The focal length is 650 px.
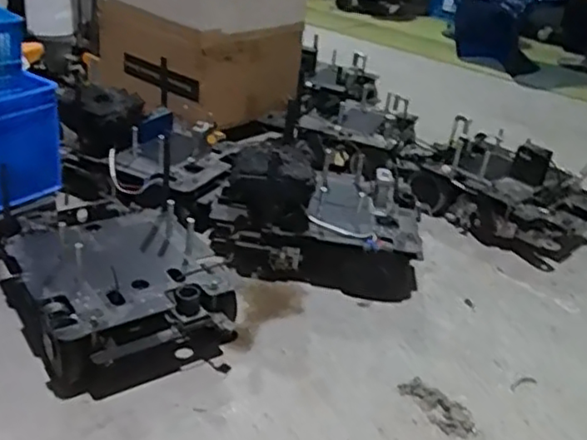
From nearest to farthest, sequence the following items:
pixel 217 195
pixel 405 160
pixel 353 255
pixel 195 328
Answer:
pixel 195 328
pixel 353 255
pixel 217 195
pixel 405 160

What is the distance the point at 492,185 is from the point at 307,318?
2.827 feet

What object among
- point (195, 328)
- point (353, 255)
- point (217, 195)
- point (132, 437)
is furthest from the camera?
point (217, 195)

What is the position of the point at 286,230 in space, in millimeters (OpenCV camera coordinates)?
(-19, 30, 1773)

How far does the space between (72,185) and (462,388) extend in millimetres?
1388

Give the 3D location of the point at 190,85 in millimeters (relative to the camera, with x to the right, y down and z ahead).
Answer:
(-428, -558, 2652)

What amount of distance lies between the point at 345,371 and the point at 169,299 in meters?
0.439

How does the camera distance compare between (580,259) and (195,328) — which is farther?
(580,259)

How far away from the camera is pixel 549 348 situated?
1.667 m

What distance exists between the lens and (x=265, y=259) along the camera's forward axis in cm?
180.5

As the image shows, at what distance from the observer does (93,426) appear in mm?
1233

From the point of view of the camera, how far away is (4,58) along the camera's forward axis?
1.661 metres

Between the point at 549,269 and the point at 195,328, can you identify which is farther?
the point at 549,269

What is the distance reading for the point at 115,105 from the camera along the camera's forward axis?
2146mm

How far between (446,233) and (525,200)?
270mm

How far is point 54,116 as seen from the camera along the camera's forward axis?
1824mm

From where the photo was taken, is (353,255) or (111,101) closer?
(353,255)

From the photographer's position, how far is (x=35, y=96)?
67.99 inches

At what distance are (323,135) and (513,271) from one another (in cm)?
97.2

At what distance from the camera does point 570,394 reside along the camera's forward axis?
1.487 m

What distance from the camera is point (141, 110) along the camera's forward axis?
2.273 metres

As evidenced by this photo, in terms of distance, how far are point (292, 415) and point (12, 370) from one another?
606 millimetres

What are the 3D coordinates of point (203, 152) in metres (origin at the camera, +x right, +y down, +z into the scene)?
(-0.304, -0.228, 2.169)
